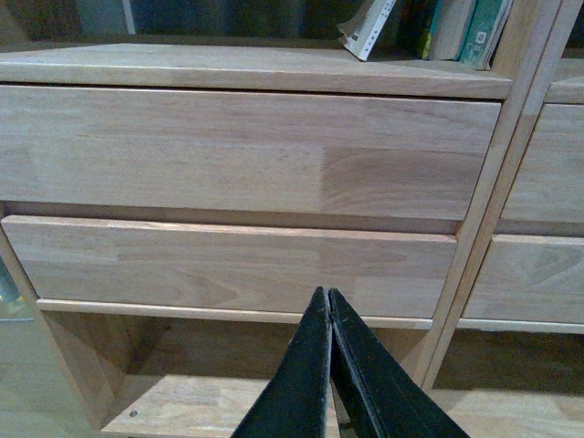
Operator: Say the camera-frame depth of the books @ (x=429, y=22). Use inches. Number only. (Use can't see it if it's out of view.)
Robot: 16.2
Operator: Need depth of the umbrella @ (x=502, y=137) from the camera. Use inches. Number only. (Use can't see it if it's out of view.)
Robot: can't see it
